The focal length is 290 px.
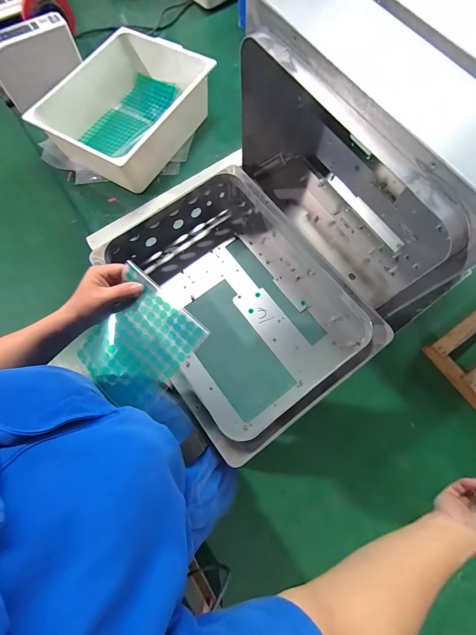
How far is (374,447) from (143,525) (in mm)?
1217

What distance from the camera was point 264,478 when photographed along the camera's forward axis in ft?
4.018

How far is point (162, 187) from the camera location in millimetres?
688

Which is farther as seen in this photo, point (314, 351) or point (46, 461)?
point (314, 351)

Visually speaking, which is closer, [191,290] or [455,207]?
[455,207]

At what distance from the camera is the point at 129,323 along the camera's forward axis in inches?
14.64

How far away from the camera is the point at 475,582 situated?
1.017 meters

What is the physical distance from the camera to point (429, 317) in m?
1.414

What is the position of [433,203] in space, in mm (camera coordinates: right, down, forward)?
(207, -120, 304)

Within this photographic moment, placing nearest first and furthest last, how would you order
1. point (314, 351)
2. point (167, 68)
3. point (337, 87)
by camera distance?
point (337, 87)
point (314, 351)
point (167, 68)

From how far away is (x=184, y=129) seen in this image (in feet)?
2.272

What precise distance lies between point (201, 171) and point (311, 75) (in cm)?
38.7

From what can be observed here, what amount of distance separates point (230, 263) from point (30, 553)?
21.70 inches

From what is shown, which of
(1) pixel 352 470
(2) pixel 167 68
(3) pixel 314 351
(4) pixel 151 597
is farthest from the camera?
(1) pixel 352 470

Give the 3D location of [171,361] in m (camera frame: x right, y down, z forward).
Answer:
(-0.083, 0.056, 0.360)

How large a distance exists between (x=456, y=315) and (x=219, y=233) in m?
1.288

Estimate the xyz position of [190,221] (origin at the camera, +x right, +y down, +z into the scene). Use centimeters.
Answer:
(-10.8, -21.8, 65.1)

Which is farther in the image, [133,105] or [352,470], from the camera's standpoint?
[352,470]

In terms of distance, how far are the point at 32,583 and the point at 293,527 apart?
126.3 centimetres

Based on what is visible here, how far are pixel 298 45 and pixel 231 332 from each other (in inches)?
17.91

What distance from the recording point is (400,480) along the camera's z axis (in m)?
1.111

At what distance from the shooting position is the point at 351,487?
3.780ft

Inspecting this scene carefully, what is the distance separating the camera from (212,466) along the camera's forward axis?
0.443m
